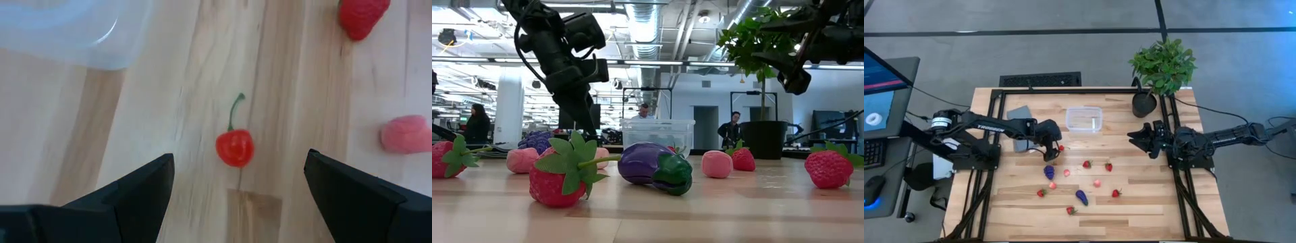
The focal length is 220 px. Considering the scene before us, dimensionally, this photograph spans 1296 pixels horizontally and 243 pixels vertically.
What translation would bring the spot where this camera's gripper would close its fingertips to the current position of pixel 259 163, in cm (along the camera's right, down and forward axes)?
(2.0, 1.0, 4.8)

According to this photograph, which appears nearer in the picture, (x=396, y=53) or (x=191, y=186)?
(x=191, y=186)

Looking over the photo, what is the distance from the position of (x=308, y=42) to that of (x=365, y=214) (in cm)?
14.8

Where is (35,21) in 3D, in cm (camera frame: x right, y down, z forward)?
(-14.3, -8.0, 17.0)

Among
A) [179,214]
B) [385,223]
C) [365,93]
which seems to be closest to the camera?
[385,223]

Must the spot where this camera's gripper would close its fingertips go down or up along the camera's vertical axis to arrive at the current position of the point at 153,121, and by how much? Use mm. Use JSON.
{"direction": "up", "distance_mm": 21}

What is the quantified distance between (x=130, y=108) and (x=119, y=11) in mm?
81

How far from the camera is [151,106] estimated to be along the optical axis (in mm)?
162

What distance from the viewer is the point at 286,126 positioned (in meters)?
0.164

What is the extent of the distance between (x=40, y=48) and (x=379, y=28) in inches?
10.81

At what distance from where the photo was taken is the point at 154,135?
0.519 ft

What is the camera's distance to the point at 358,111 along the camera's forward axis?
0.552 ft

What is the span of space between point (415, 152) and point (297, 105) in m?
0.084

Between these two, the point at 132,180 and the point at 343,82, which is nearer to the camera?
the point at 132,180

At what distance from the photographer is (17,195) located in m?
0.147

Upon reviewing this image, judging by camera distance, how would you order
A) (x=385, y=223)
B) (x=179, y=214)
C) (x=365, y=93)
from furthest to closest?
(x=365, y=93) → (x=179, y=214) → (x=385, y=223)

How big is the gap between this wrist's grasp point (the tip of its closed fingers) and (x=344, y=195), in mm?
48

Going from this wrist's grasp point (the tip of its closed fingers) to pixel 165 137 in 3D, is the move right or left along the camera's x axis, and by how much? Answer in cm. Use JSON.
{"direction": "left", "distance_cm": 4.8}

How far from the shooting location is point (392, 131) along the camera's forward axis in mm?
151

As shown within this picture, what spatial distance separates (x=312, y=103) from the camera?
16.8 cm

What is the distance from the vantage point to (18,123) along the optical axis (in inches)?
6.10

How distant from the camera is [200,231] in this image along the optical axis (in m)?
0.148

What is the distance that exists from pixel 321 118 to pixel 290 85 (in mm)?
34

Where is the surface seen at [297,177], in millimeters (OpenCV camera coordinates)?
(57, 39, 157)

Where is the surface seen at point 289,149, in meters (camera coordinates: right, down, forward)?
(0.053, 0.019, 0.161)

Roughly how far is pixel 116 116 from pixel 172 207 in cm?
7.6

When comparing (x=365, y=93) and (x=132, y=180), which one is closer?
(x=132, y=180)
